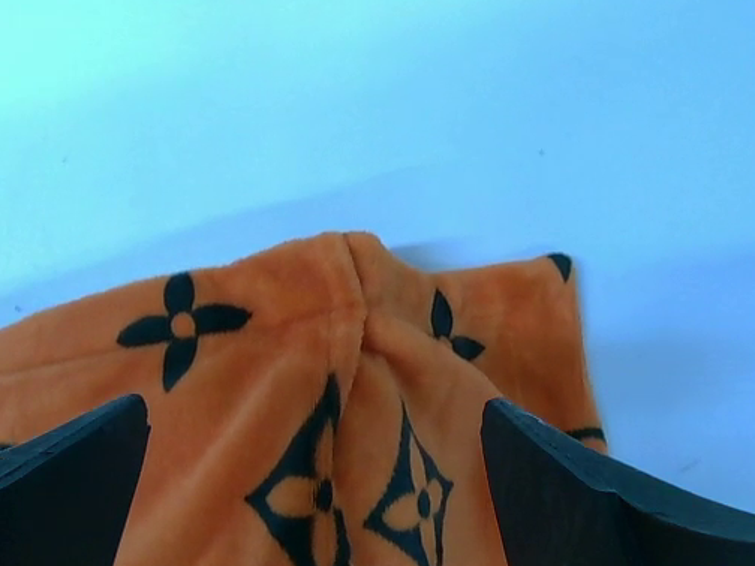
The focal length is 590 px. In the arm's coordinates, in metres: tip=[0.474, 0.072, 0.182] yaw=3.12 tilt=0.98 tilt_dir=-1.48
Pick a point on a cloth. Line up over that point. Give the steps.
Cloth: pixel (312, 553)
Spot straight below the gripper: (354, 405)
Error right in the image: about -0.012 m
Error up in the image: about -0.050 m
Image right, in the arm's axes = (cos(yaw), sin(yaw)) = (cos(3.12), sin(3.12)) = (-1.000, 0.022)
Image up, in the arm's axes = (-sin(yaw), cos(yaw)) = (-0.022, -1.000)
Move = error right * image right + error up * image up = -0.012 * (-1.000, 0.022) + (-0.050) * (-0.022, -1.000) = (0.013, 0.050) m
Goal = tip + move = (0.474, 0.072) + (0.013, 0.050) = (0.487, 0.122) m
Length of the move = sqrt(0.013^2 + 0.050^2) = 0.052 m
Lined up before the move (within 0.02 m)? 0.052 >= 0.02, so no
